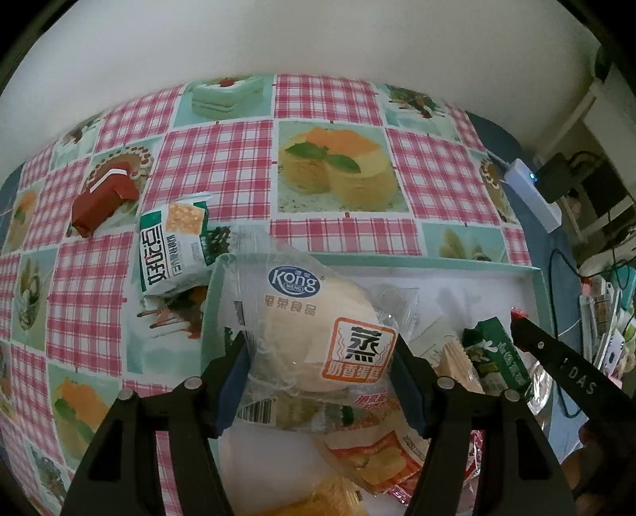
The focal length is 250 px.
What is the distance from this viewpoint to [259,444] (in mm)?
128

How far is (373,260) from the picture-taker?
15.8cm

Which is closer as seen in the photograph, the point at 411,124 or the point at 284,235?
the point at 284,235

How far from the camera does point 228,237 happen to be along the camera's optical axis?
0.18m

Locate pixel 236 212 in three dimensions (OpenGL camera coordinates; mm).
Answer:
(-65, 49, -185)

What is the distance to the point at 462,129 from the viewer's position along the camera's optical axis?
26.2 centimetres

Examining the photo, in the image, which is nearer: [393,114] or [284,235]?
[284,235]

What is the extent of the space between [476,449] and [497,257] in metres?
0.19

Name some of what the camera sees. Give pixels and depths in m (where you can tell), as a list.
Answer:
- bagged steamed cake [314, 341]: 0.088 m
- green-and-white cracker pack [173, 246]: 0.143 m
- bench [223, 159]: 0.200 m
- big shallow box [533, 286]

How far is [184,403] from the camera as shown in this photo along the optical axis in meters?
0.06

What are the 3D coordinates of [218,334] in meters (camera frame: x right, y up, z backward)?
(-0.059, -0.037, -0.135)

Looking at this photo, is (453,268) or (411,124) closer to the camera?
(453,268)

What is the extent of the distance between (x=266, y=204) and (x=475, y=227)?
205 mm

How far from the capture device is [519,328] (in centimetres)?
13.4

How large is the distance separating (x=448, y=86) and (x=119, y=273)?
0.50m

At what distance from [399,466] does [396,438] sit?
1.7 centimetres

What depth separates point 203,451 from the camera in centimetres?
4.4

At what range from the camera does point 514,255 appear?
20.9cm
